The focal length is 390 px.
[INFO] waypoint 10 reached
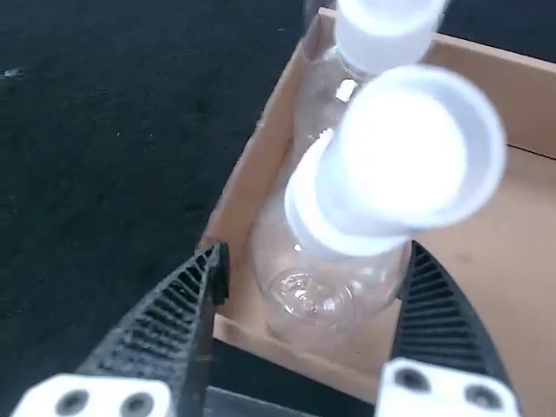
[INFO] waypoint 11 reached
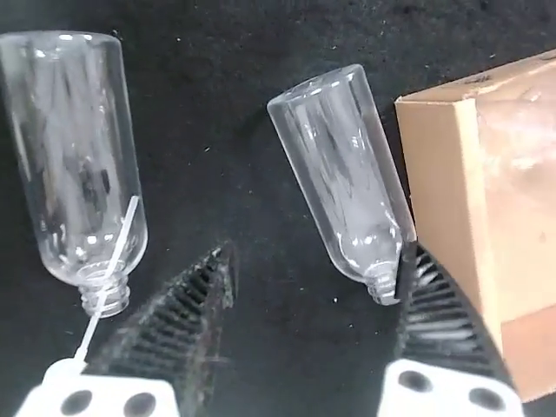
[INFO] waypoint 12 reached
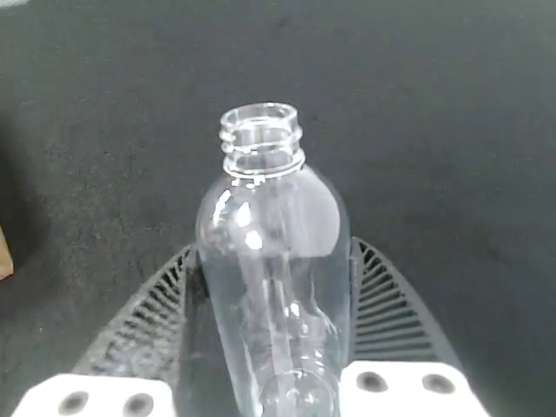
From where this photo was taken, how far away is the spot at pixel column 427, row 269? about 0.237 m
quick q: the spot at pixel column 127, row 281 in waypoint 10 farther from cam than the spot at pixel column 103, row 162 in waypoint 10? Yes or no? no
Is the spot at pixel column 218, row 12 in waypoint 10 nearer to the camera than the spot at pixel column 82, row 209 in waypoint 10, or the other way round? the spot at pixel column 82, row 209 in waypoint 10
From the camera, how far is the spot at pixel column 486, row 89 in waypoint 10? about 0.188 m
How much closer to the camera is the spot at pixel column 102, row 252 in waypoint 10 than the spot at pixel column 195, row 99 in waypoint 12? 0.111 m
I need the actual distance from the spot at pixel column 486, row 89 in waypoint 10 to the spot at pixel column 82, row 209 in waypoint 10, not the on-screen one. about 0.209 m
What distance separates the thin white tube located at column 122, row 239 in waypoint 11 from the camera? about 0.168 m
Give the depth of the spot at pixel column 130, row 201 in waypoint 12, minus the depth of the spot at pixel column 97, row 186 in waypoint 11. 0.114 m
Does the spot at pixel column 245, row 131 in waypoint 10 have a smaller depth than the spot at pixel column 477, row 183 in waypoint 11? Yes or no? no
